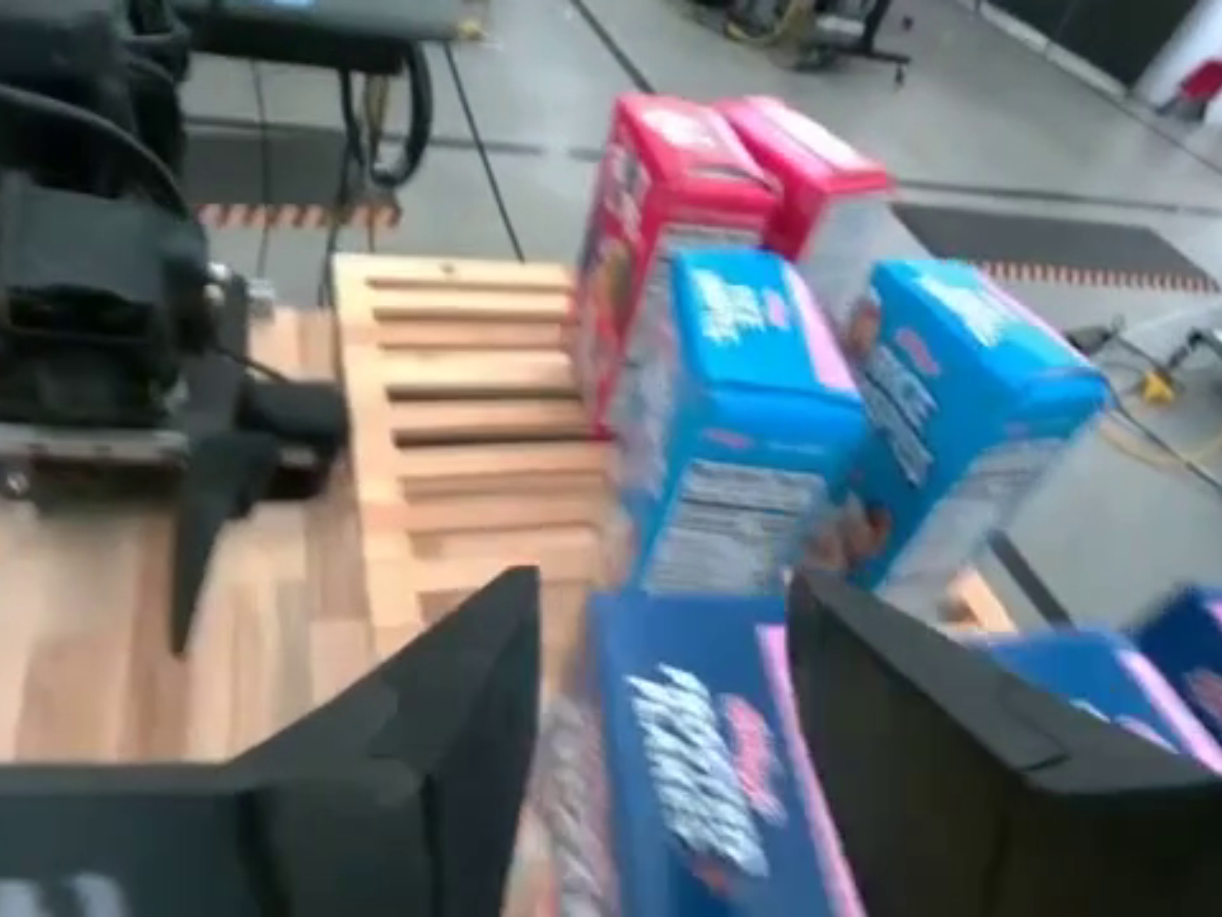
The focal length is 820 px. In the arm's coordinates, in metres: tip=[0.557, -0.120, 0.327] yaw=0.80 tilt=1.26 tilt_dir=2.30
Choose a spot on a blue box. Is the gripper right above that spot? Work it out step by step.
Blue box: pixel (686, 762)
Spot straight below the gripper: (611, 733)
Error right in the image ≈ 0.011 m
Error up in the image ≈ -0.004 m
Image right, in the arm's axes = (cos(yaw), sin(yaw)) = (cos(0.80), sin(0.80)) = (0.697, 0.717)
Image up, in the arm's axes = (-sin(yaw), cos(yaw)) = (-0.717, 0.697)
Move = error right × image right + error up × image up = 0.011 × (0.697, 0.717) + (-0.004) × (-0.717, 0.697) = (0.011, 0.005) m
New position = tip + move = (0.557, -0.120) + (0.011, 0.005) = (0.568, -0.115) m
Distance to move = √(0.011² + 0.005²) = 0.012 m
Lined up (within 0.02 m)? 0.012 < 0.02, so yes
